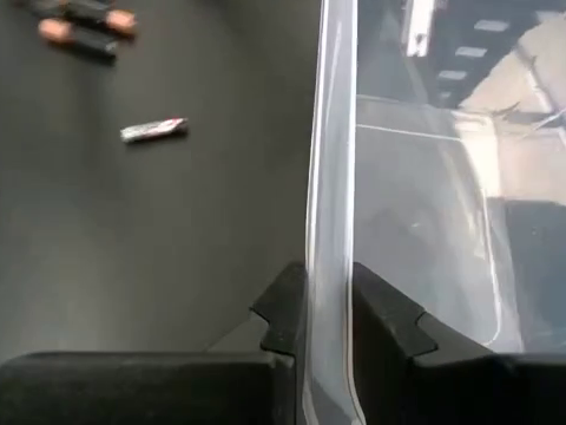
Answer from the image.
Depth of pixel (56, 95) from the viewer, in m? 0.262 m, roughly.
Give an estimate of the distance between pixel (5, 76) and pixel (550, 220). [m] Looks like 0.402 m.
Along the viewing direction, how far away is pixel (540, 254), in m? Looks like 0.272 m.
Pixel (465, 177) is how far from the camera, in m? Somewhere near 0.298 m.
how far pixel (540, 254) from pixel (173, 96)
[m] 0.293 m
